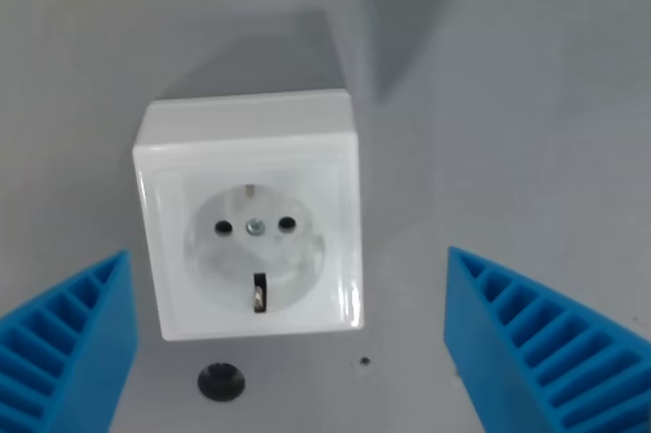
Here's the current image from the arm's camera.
Q: How wide does the hand have to open to take the white socket near (249, 176)?
A: 2.3 in
Q: How far is the white socket near (249, 176) from where the picture was taken?
A: 8.4 in
